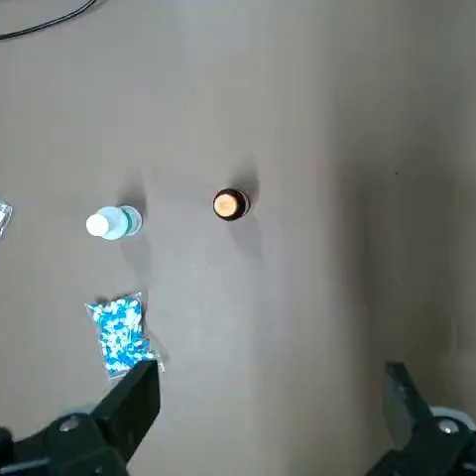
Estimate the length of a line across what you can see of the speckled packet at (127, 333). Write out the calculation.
Actual size ≈ 7.4 cm
Edges: (99, 342), (143, 329)
Size in pixels = √((143 - 99)² + (342 - 329)²) = 46 px
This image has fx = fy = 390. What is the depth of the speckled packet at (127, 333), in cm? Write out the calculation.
Distance = focal length · actual size / size in pixels = 390 · 7.4 / 46 = 62.7 cm
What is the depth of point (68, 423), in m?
0.096
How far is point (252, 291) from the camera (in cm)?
61.5
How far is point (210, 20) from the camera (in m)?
0.570
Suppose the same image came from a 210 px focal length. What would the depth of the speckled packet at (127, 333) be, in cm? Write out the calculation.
Distance = focal length · actual size / size in pixels = 210 · 7.4 / 46 = 33.8 cm
